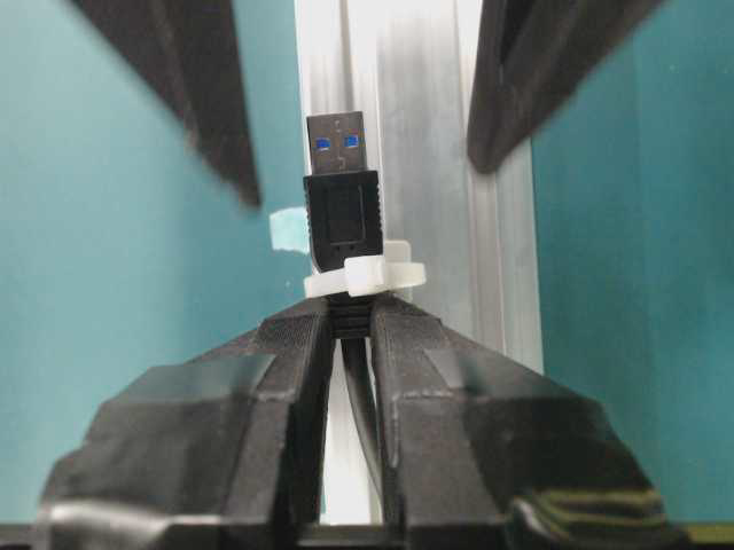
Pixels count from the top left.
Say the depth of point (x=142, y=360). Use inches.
8.8

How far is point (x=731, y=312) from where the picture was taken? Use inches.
9.3

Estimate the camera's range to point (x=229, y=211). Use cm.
22.5

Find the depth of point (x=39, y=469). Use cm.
22.1

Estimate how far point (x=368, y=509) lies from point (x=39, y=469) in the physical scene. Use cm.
9.9

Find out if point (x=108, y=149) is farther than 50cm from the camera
Nope.

